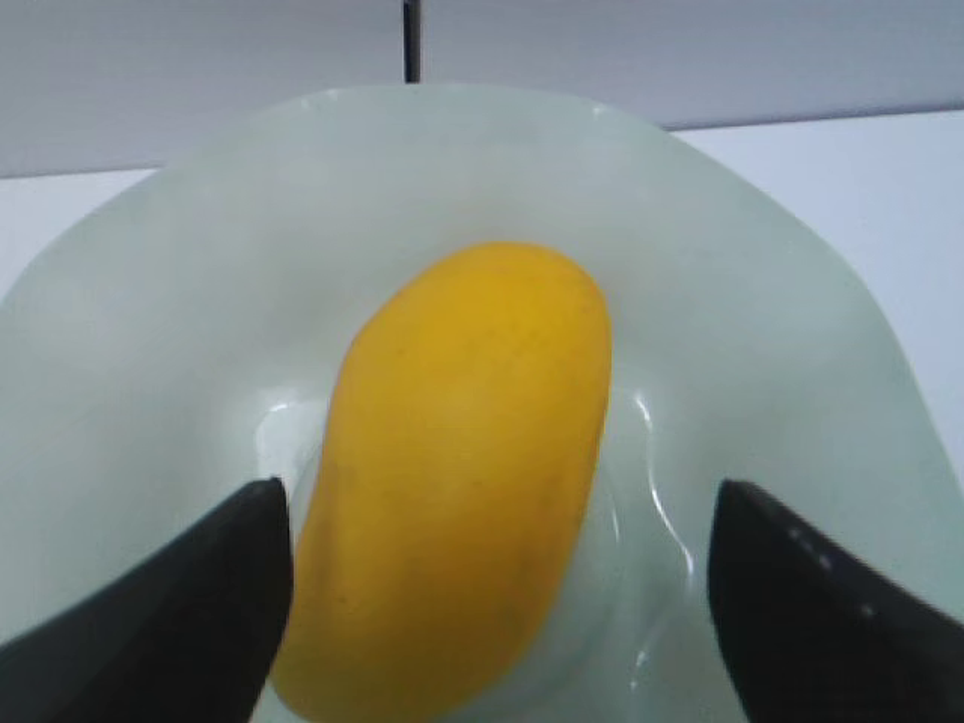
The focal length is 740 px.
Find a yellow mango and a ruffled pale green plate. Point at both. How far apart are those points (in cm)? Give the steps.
Yellow mango: pixel (469, 454), depth ≈ 15.6 cm
Ruffled pale green plate: pixel (753, 302), depth ≈ 17.9 cm
Difference in the image plane ≈ 7.6 cm
Depth difference = 17.9 - 15.6 = 2.3 cm
Straight-line distance = √(difference in the image plane² + depth difference²) = √(7.6² + 2.3²) = 7.9 cm
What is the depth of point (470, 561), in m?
0.148
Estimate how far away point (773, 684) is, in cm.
9.7
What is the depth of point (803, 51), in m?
0.228
